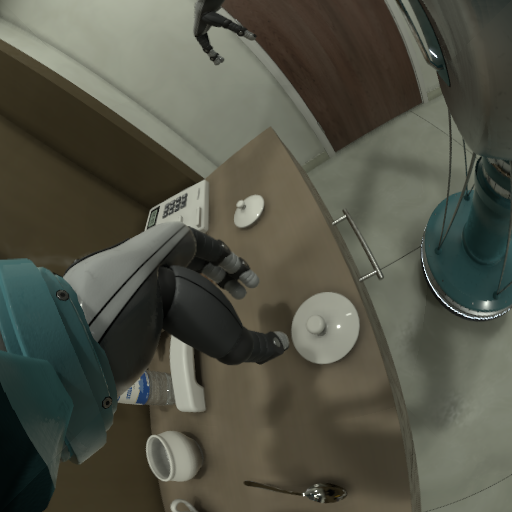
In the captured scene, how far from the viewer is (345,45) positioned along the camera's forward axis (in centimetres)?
75.2

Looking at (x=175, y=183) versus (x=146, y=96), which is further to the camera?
(x=146, y=96)

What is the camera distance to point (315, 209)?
0.30m

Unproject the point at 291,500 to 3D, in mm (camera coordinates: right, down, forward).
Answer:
(41, 281, 135)

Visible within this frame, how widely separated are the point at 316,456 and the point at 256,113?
1.40 m

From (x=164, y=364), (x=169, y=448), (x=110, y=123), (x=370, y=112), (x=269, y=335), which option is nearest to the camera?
(x=269, y=335)

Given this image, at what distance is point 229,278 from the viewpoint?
192 mm

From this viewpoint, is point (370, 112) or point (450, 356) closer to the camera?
point (450, 356)

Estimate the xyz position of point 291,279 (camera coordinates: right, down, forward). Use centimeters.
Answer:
(4.6, 3.0, 27.8)

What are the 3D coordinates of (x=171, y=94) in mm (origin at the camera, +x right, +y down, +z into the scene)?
(-462, -883, 908)

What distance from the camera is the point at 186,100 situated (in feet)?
3.14

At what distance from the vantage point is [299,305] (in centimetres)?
25.5

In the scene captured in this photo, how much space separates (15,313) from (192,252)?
9.4 cm

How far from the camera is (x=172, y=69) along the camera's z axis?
79.3 centimetres

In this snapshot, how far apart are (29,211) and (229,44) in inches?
44.65

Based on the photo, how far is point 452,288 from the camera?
469 millimetres

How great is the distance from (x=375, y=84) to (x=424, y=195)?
79.2 centimetres

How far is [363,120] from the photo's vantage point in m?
1.16

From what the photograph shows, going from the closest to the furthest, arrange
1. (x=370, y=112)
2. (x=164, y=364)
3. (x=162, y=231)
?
(x=162, y=231)
(x=164, y=364)
(x=370, y=112)

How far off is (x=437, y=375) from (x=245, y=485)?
0.83 metres

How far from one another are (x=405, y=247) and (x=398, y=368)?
1.767ft

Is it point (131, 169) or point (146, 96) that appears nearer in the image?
point (131, 169)

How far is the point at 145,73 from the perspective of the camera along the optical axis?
30.25 inches
